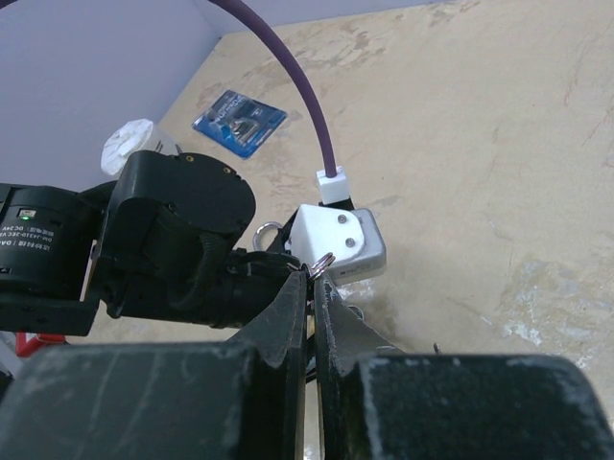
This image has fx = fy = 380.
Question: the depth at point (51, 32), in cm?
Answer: 63.4

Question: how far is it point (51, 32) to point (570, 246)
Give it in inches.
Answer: 32.3

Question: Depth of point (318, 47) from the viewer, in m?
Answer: 0.670

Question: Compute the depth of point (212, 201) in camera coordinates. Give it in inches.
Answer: 7.7

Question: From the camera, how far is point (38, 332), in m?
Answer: 0.210

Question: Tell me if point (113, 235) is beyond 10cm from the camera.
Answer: Yes

